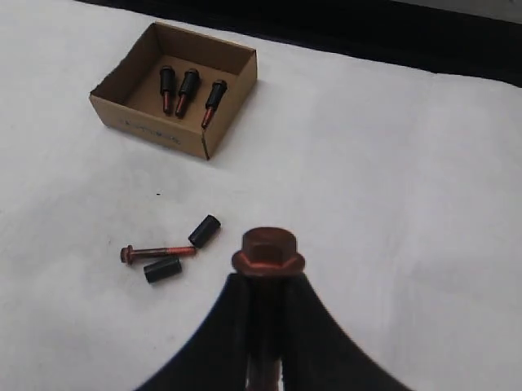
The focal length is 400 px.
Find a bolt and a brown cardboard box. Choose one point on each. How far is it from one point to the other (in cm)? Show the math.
Bolt: pixel (129, 254), depth ≈ 40.8 cm
Brown cardboard box: pixel (213, 56), depth ≈ 54.9 cm
Offset across the image ≈ 25.4 cm
Depth offset = 54.9 - 40.8 = 14.1 cm
Total distance = √(offset across the image² + depth offset²) = √(25.4² + 14.1²) = 29.1 cm
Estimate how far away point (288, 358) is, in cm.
6.8
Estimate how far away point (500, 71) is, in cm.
56.5
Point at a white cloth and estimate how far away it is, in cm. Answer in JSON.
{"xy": [388, 164], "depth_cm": 46.9}
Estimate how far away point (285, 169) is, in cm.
47.0
